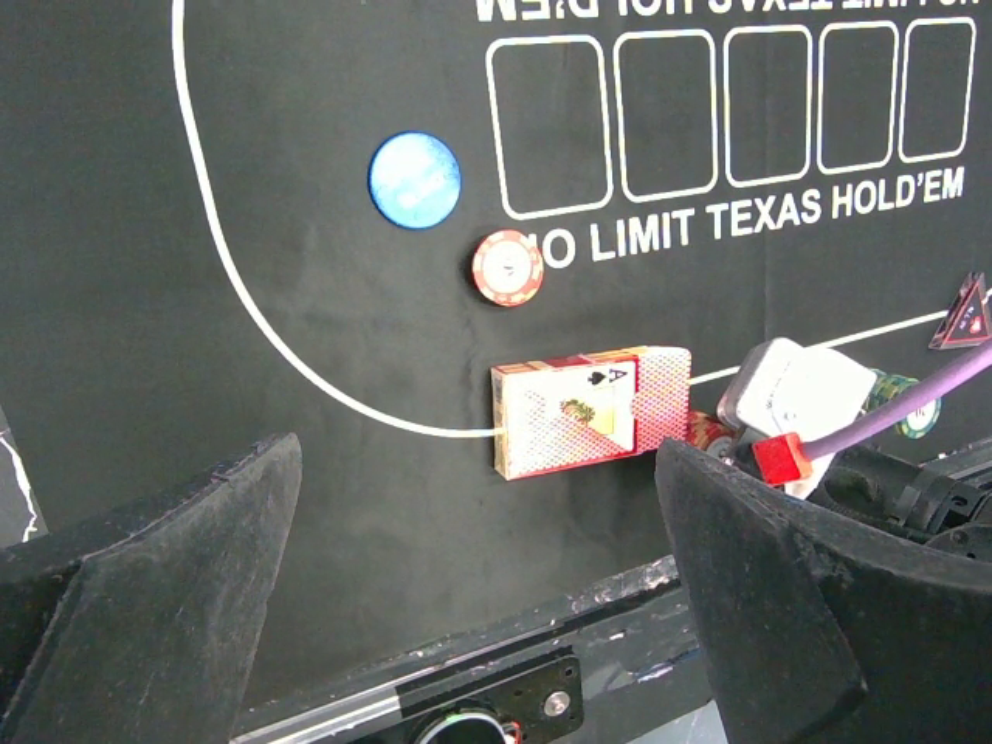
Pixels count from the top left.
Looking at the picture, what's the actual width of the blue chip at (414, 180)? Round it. 2 inches
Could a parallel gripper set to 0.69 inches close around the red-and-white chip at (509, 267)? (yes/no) no
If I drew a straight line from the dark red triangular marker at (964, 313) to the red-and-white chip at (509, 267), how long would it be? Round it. 16 inches
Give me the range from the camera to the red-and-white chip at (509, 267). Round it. 13 inches
